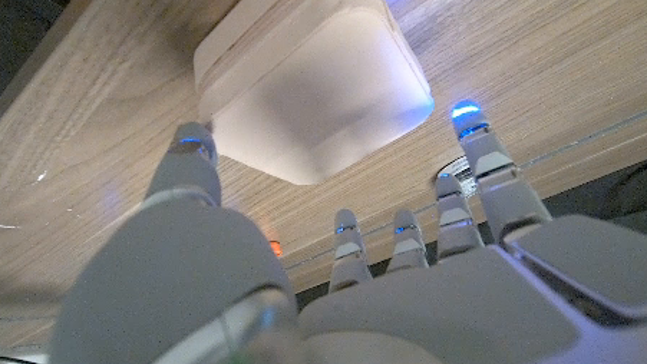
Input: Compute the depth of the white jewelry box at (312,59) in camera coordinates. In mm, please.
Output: 128
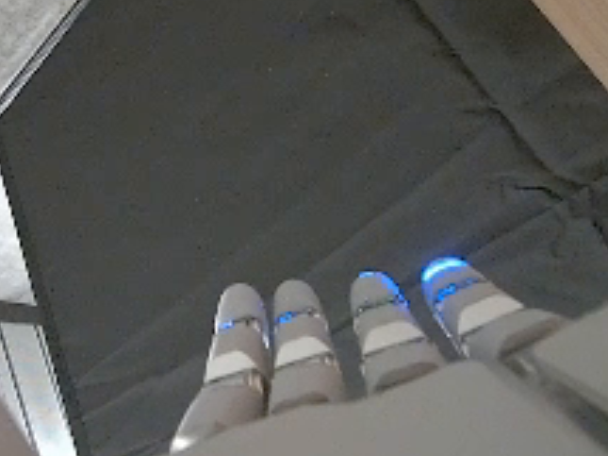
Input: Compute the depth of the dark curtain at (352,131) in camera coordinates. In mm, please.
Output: 869
